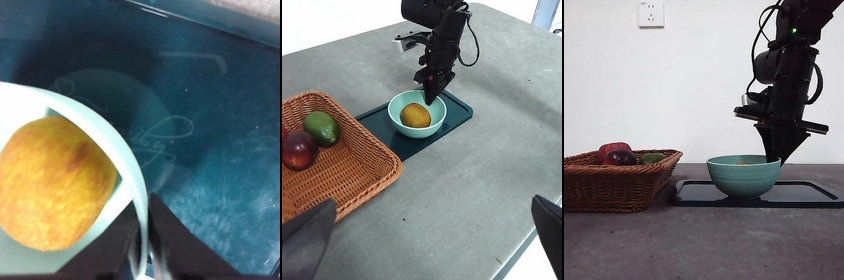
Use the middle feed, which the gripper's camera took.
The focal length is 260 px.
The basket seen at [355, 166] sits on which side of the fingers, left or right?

left

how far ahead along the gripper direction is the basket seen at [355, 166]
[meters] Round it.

0.34 meters

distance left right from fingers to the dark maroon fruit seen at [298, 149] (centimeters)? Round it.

23 centimeters left

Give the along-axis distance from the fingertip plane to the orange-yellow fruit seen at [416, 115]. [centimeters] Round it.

43 centimeters

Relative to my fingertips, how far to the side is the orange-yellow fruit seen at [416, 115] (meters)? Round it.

0.04 meters left

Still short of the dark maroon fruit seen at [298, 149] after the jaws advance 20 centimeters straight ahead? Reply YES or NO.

YES

